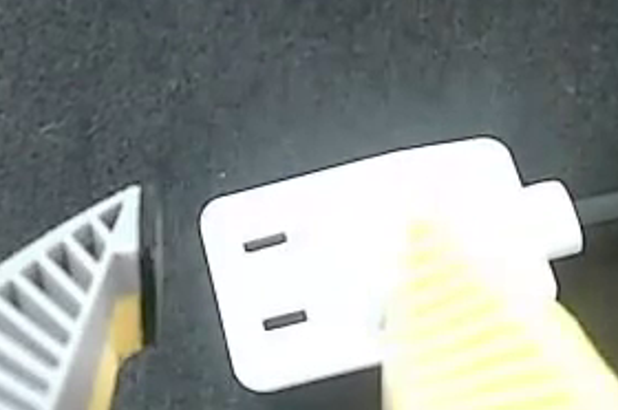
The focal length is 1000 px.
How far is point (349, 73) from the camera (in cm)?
17.4
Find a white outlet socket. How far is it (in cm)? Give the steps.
Location: (314, 261)
Edges: (216, 302), (575, 208)
Span in the image = √((575 − 216)² + (302 − 208)²) = 371 px
Real span ≈ 4.9 cm
Distance from the camera = focal length × real span / span in the image = 1000 × 4.9 / 371 = 13.2 cm
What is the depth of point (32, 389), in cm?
9.4
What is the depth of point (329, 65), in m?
0.175
